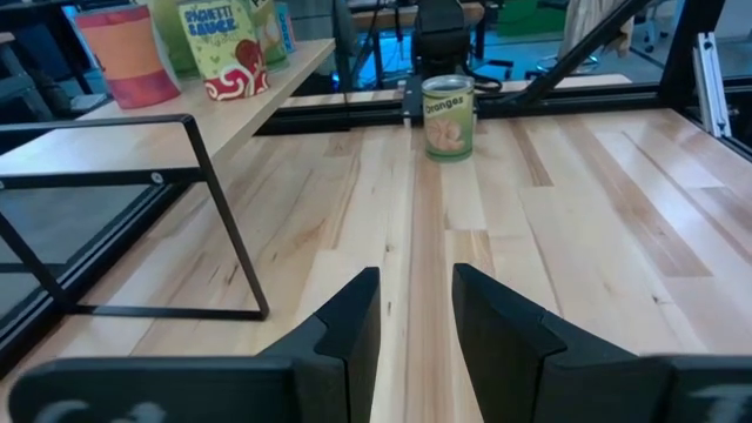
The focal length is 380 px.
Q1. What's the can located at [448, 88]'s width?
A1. 6.3 centimeters

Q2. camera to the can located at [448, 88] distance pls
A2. 48.1 centimeters

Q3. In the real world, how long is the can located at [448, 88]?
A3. 10.9 centimeters

